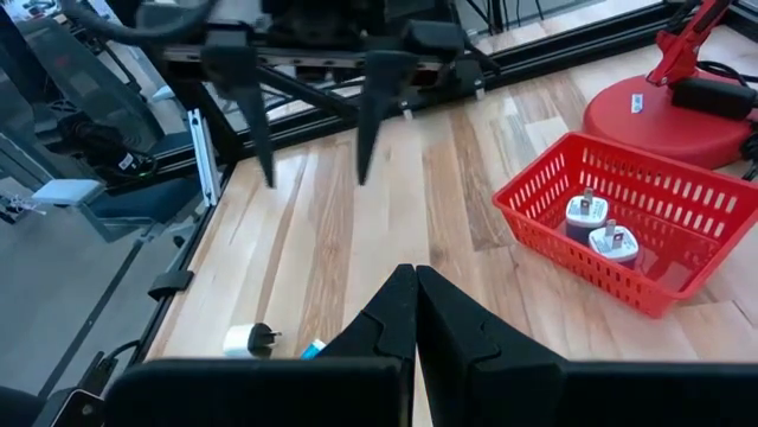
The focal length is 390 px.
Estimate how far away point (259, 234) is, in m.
0.501
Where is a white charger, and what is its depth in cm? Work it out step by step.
Pixel: (588, 206)
Opposite edges: (568, 203), (598, 227)
Span in the image = √((598 - 568)² + (227 - 203)²) = 38 px
Real span ≈ 2.9 cm
Depth = focal length · real span / span in the image = 390 · 2.9 / 38 = 29.8 cm
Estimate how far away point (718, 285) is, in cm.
27.8
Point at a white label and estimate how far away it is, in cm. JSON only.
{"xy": [635, 95], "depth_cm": 40.5}
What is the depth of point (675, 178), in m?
0.293
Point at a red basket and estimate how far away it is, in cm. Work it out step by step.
Pixel: (685, 208)
Opposite edges: (585, 279), (655, 155)
Span in the image = √((655 - 585)² + (279 - 155)²) = 142 px
Real span ≈ 11.2 cm
Depth = focal length · real span / span in the image = 390 · 11.2 / 142 = 30.8 cm
